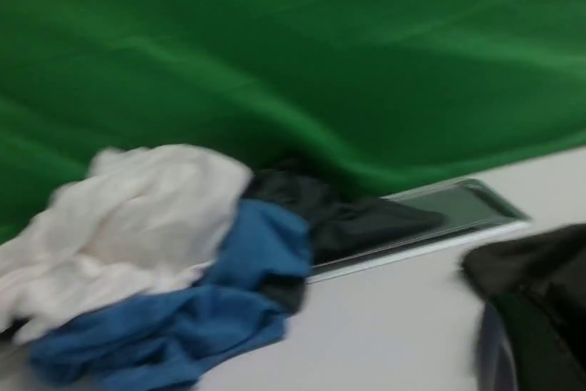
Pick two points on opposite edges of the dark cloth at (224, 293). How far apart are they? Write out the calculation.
Actual size: about 20.2 cm
Edges: (97, 380), (306, 238)
Size in pixels = sqrt((306 - 97)^2 + (380 - 238)^2) = 253 px
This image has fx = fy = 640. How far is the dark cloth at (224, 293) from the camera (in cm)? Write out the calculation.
Depth = focal length * actual size / size in pixels = 640 * 20.2 / 253 = 51.1 cm
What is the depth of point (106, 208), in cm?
53.7
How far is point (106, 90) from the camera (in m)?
0.610
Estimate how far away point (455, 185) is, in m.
0.691
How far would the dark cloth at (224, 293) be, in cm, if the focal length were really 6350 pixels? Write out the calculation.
Depth = focal length * actual size / size in pixels = 6350 * 20.2 / 253 = 507.0 cm
